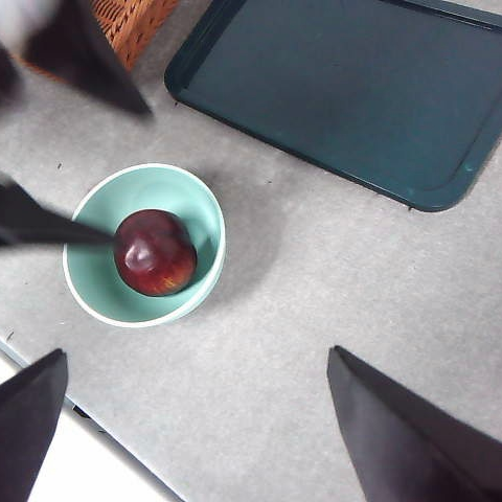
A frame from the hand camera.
If the camera pans steadily, which direction, left or right, keeps the teal bowl at 164,187 in view the longest?
left
For a narrow frame that holds only half the photo, right or left, which half should go in so the dark red fruit at 155,253 is included?
left
